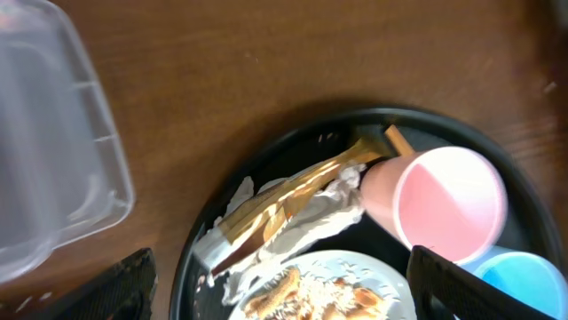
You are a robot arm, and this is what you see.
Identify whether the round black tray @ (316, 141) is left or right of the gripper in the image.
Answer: right
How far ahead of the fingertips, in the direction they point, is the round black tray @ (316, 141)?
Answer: about 169 millimeters
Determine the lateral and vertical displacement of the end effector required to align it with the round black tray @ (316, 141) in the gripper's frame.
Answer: right 28 millimeters, down 26 millimeters
